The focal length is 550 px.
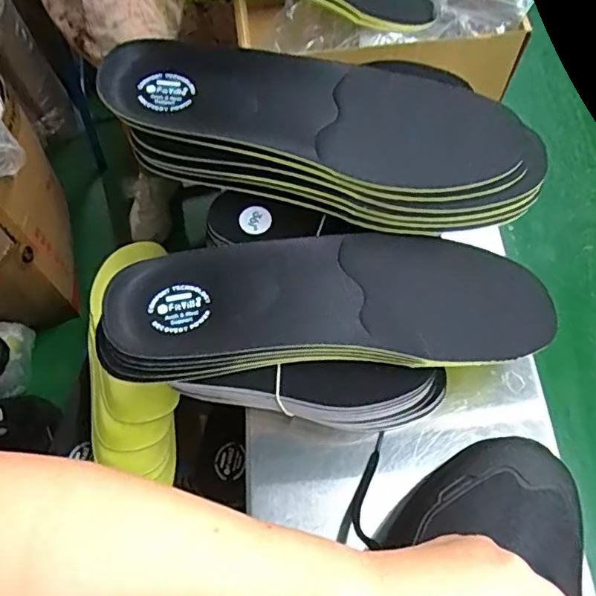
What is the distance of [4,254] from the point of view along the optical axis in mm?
1045

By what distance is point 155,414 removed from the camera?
556mm

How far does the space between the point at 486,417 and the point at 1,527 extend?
34.6 centimetres

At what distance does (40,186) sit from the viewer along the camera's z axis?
3.707 feet

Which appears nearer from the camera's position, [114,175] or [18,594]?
[18,594]

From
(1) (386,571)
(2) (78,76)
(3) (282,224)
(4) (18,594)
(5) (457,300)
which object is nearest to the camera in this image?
(4) (18,594)

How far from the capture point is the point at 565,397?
467mm

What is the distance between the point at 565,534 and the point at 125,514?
0.880 ft

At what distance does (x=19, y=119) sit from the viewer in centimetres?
98.9

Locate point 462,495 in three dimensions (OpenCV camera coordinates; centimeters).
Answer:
(10.6, 12.7, 35.5)

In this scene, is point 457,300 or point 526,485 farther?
point 457,300

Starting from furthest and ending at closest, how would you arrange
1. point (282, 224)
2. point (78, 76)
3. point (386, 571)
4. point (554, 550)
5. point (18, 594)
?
point (78, 76) > point (282, 224) > point (554, 550) > point (386, 571) > point (18, 594)

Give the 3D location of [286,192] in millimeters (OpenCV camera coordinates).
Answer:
(-9, -79, 417)

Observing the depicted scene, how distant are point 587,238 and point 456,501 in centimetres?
32.3

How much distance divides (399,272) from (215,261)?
13.4cm

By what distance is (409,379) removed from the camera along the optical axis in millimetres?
393

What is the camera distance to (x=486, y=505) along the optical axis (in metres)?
0.350

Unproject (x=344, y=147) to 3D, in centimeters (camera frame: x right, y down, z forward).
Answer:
(3.4, -10.9, 40.0)

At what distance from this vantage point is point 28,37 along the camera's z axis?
125.2 centimetres

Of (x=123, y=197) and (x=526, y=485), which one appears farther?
(x=123, y=197)

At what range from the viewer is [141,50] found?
40.4 cm

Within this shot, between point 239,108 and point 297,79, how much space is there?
4.7 cm

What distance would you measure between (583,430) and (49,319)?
1.159m
